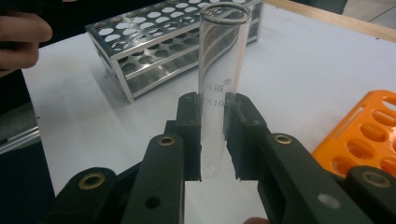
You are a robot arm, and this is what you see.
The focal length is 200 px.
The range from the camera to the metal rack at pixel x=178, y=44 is 27.9 centimeters.
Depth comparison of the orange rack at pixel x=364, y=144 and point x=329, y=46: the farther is point x=329, y=46.
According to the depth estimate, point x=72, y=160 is 21.8 centimeters from the camera.
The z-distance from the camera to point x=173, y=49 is 27.2 centimeters.
